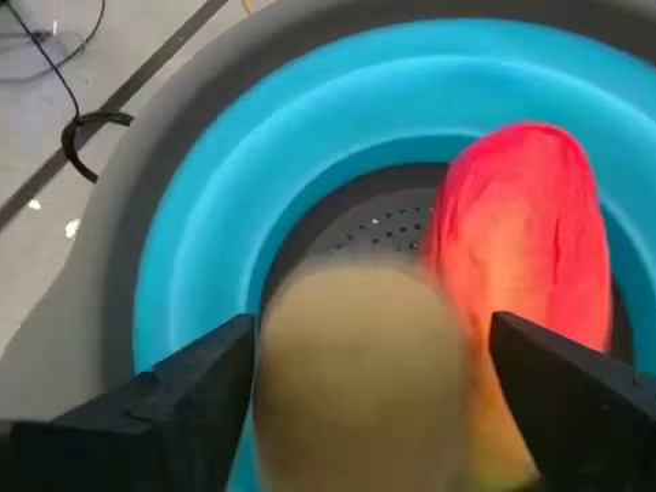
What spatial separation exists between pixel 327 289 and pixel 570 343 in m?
0.053

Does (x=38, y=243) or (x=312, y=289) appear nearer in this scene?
(x=312, y=289)

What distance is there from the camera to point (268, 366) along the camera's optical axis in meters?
0.100

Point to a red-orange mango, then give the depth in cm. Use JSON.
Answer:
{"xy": [532, 233], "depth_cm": 11.8}

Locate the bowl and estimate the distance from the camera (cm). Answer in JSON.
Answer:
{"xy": [205, 205], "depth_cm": 13.6}

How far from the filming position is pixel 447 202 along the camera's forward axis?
0.131 meters

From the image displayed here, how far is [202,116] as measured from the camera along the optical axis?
0.429 ft

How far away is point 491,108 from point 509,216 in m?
0.056

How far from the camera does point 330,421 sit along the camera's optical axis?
97 mm

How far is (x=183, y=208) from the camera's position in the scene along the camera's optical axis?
0.128m

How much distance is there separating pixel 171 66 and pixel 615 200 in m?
1.702

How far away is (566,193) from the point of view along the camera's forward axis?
12.1 centimetres

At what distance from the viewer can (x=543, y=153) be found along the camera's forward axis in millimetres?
125

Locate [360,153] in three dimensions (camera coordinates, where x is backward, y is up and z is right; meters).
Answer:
(-0.168, 0.035, 0.012)

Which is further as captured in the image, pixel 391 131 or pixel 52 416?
pixel 391 131

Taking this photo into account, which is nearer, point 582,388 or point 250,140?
point 582,388

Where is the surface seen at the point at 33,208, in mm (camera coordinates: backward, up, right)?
(-1392, 119, -932)

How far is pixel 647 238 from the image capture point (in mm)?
145

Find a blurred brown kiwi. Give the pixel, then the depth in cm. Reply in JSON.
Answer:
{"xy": [361, 369], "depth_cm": 10.0}

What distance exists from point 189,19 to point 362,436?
189.0 cm
